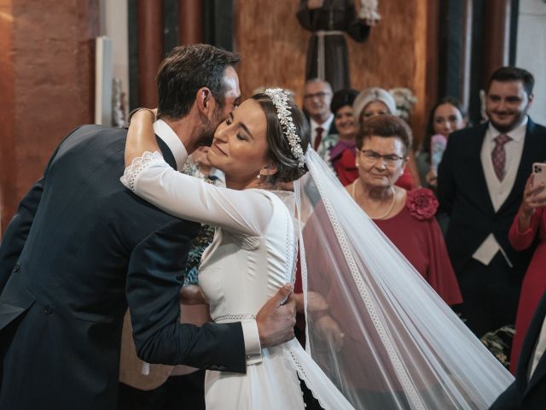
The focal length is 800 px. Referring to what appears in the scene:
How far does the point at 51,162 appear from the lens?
7.50ft

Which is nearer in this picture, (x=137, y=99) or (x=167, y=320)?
(x=167, y=320)

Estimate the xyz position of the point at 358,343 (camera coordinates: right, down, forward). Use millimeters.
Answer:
(264, 427, 2455)

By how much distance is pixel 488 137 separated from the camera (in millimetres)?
4402

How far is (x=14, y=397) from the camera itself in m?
2.16

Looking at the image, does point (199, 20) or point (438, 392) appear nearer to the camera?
point (438, 392)

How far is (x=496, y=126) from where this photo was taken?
4.36 m

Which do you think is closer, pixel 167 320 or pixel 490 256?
pixel 167 320

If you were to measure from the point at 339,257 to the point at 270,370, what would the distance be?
0.44 meters

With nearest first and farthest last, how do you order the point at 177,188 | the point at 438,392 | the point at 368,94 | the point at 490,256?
the point at 177,188, the point at 438,392, the point at 490,256, the point at 368,94

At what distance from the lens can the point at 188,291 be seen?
2.71 metres

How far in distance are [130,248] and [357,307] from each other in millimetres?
766

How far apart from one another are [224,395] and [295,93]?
520 centimetres

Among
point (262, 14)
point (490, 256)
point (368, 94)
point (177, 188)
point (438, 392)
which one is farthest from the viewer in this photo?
point (262, 14)

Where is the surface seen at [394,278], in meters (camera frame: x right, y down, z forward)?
(0.38, 0.23, 2.48)

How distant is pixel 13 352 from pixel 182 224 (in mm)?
618

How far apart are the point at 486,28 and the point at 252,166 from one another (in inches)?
191

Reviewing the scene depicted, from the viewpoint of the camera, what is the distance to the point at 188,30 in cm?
596

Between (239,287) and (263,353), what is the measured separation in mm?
200

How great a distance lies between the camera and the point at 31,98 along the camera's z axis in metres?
4.71

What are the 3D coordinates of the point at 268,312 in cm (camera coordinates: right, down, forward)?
(-1, 30, 221)

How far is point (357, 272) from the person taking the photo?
2459 millimetres

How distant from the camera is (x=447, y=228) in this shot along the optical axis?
4.59m
